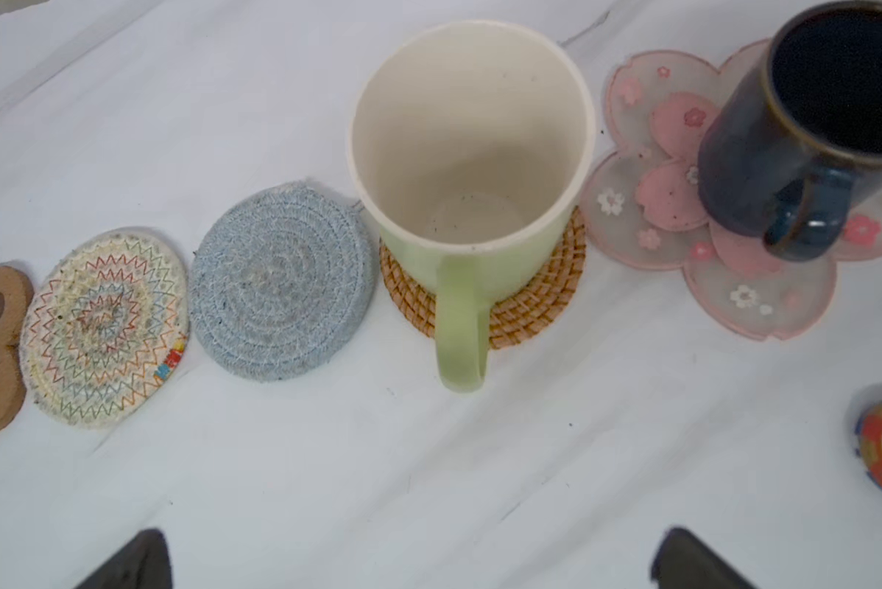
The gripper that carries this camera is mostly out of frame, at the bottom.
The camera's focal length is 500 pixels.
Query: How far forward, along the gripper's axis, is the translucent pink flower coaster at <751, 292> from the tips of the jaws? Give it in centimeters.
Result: 14.2
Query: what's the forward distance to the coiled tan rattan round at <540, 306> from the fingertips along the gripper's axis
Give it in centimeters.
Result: 15.2
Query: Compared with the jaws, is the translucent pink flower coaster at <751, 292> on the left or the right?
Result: right
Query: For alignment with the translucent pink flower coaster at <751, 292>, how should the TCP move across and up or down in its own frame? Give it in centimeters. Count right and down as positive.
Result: (16.5, 2.5)
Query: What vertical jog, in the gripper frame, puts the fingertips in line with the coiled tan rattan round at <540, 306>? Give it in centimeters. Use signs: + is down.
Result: 3.7
